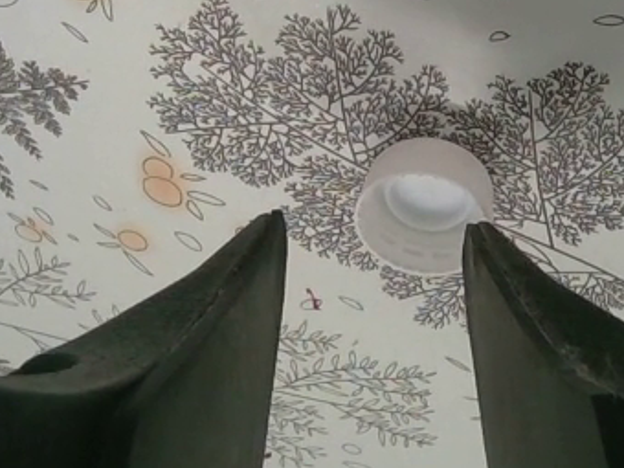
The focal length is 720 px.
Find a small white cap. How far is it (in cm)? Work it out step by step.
Location: (424, 188)
Edges: (387, 263), (458, 147)
Size in pixels = sqrt((458 - 387)^2 + (263 - 147)^2) = 136 px
Actual size: about 3.2 cm
Depth = focal length * actual size / size in pixels = 720 * 3.2 / 136 = 16.9 cm
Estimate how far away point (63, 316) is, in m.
0.233
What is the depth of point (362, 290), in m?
0.198
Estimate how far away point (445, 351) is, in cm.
20.7
